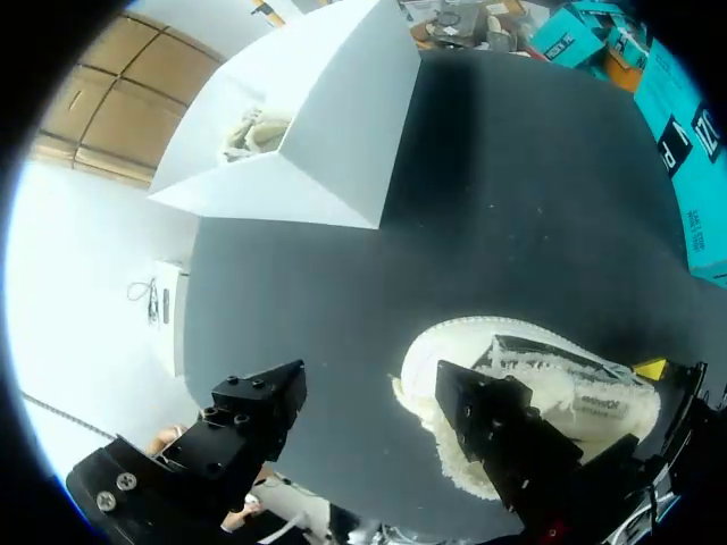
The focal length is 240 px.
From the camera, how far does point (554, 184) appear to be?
0.553ft

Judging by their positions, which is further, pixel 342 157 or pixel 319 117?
pixel 342 157

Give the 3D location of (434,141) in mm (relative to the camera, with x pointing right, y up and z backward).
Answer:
(69, 149, -221)

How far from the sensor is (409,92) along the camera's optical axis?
0.228 meters

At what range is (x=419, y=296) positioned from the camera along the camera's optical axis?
0.212m

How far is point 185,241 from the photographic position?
949 millimetres

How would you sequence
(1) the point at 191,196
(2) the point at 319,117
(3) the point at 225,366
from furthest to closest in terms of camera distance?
(3) the point at 225,366
(1) the point at 191,196
(2) the point at 319,117

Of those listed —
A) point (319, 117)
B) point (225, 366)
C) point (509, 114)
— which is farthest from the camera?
point (225, 366)

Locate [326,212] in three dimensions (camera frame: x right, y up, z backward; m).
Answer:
(-0.039, 0.060, -0.208)

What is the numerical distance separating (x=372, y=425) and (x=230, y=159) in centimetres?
35.8

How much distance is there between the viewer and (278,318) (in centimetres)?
27.1

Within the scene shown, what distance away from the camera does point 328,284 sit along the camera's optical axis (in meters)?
0.249

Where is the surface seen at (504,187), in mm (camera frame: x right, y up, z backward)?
(127, 87, -190)

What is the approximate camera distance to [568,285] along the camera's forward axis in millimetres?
159

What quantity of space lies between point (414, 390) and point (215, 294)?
1.104 feet

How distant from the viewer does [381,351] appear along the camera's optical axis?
0.219 metres

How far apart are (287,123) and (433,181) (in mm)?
196

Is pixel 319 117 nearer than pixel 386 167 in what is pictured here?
Yes

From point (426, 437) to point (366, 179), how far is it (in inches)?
9.57

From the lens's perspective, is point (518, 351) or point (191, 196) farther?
point (191, 196)

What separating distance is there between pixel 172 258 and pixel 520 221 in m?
1.334

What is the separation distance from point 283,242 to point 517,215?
10.20 inches

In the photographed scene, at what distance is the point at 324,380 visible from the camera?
0.784 ft
